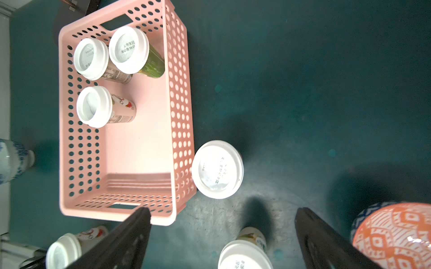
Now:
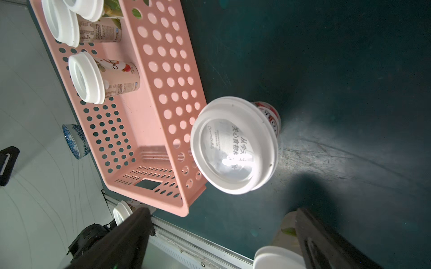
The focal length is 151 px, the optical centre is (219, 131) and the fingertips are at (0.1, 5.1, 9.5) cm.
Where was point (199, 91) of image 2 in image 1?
[191, 134]
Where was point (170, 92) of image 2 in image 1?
[177, 130]
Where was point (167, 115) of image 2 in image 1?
[174, 145]
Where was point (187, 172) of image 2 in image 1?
[183, 185]
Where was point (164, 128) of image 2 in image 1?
[172, 154]
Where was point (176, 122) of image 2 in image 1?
[177, 151]
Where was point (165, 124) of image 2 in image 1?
[173, 150]
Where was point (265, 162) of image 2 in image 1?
[237, 177]
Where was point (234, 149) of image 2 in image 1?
[219, 171]
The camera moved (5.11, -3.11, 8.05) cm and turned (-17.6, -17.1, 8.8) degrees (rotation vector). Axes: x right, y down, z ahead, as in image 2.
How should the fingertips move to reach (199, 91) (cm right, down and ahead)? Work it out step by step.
Same point in image 1: (191, 134)
Lens distortion: small
With the camera's turn undone = (191, 134) rotated by (17.6, 17.1, -8.8) degrees = (234, 87)
Parallax in x = 234 - 199 = 35 px
Pixels from centre = 234 - 219 = 15 px
Depth = (focal length * move right - pixels from centre * move ahead) / parallax = (151 * 5.11 - 15 * 8.05) / 35 = (771.61 - 120.75) / 35 = 650.86 / 35 = 18.6 cm
Right of the camera ~ -2.6 cm
Down from the camera ~ -4.6 cm
From the fingertips = (right, down, depth) - fingertips = (-2.6, -4.6, 18.6) - (0.1, 5.1, 9.5) = (-2.7, -9.7, 9.1) cm
If I closed now, would that point be between the fingertips? no
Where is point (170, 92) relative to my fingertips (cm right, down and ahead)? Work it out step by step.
Same point in image 1: (177, 130)
Lens distortion: small
With the camera's turn undone = (177, 130) rotated by (17.6, 17.1, -8.8) degrees = (219, 86)
Parallax in x = 219 - 170 = 49 px
Pixels from centre = 219 - 219 = 0 px
Depth = (focal length * move right - pixels from centre * move ahead) / parallax = (151 * 5.11 - 0 * 8.05) / 49 = (771.61 - 0) / 49 = 771.61 / 49 = 15.7 cm
Right of the camera ~ -5.1 cm
Down from the camera ~ -3.8 cm
From the fingertips = (right, down, depth) - fingertips = (-5.1, -3.8, 15.7) - (0.1, 5.1, 9.5) = (-5.2, -8.9, 6.2) cm
If I closed now, would that point be between the fingertips? no
